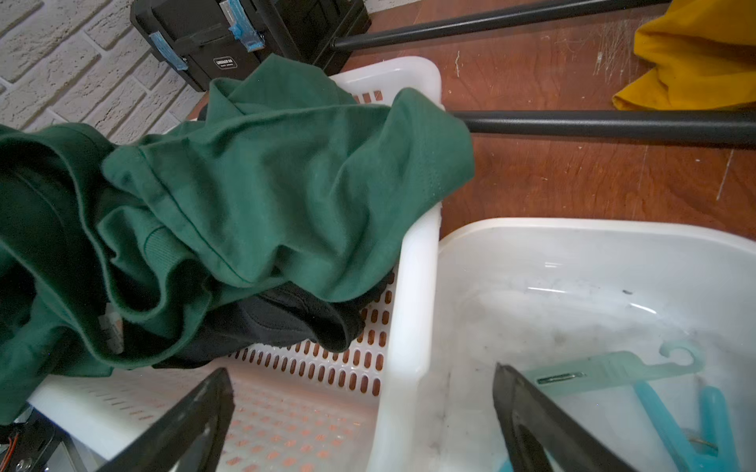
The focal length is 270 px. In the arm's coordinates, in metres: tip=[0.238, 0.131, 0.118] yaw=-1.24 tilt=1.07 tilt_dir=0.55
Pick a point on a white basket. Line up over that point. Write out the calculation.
White basket: pixel (324, 413)
Going straight down, the gripper lands at: (378, 385)
Error right in the picture ≈ -0.066 m
Error up in the picture ≈ -0.009 m
Picture right, in the arm's axes = (cos(yaw), sin(yaw)) = (cos(-1.24), sin(-1.24)) = (0.325, -0.946)
Picture up, in the arm's axes = (-sin(yaw), cos(yaw)) = (0.946, 0.325)
Move = error right * picture right + error up * picture up = -0.066 * (0.325, -0.946) + (-0.009) * (0.946, 0.325) = (-0.030, 0.060) m
Target = tip + move = (0.238, 0.131) + (-0.030, 0.060) = (0.208, 0.191) m
Distance to move = sqrt((-0.030)^2 + 0.060^2) = 0.067 m
Lined up before the move (within 0.02 m)? 0.067 >= 0.02, so no
